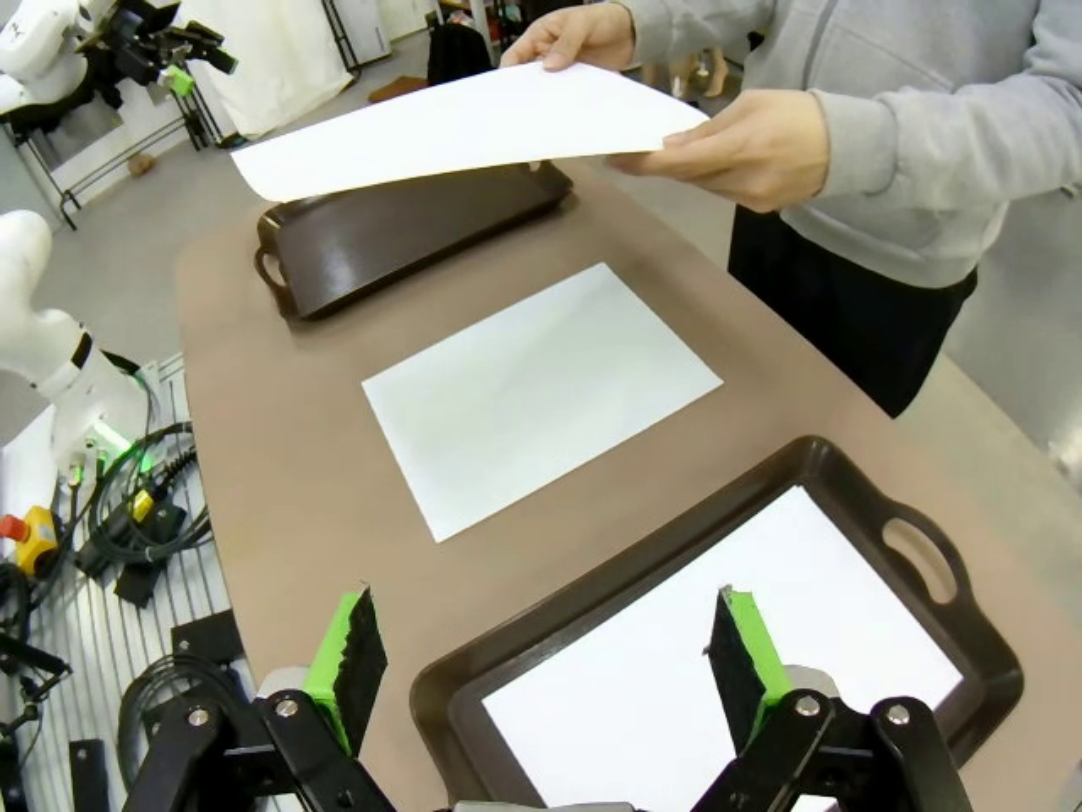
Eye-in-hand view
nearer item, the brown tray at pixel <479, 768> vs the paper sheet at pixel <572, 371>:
The brown tray.
